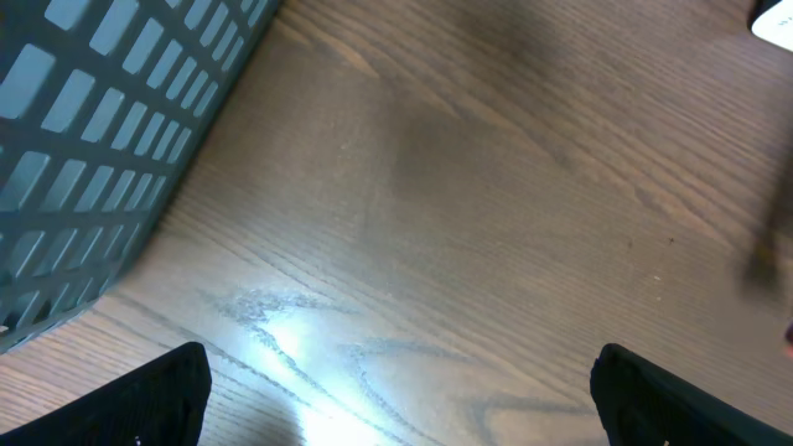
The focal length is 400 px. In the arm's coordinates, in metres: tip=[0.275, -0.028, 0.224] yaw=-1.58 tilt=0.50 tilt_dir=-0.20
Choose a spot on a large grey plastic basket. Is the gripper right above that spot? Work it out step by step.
Large grey plastic basket: pixel (119, 67)
Going straight down, the gripper lands at: (368, 274)
Gap right in the picture ~ -0.115 m
Gap up in the picture ~ 0.105 m
Picture right, in the arm's axes = (cos(yaw), sin(yaw)) = (cos(-1.58), sin(-1.58)) = (-0.009, -1.000)
Picture up, in the arm's axes = (-sin(yaw), cos(yaw)) = (1.000, -0.009)
Move = gap right * picture right + gap up * picture up = -0.115 * (-0.009, -1.000) + 0.105 * (1.000, -0.009) = (0.106, 0.114) m
Target = tip + move = (0.275, -0.028) + (0.106, 0.114) = (0.381, 0.086) m
Distance to move = sqrt(0.106**2 + 0.114**2) = 0.156 m
Lined up (within 0.02 m)? 0.156 >= 0.02, so no
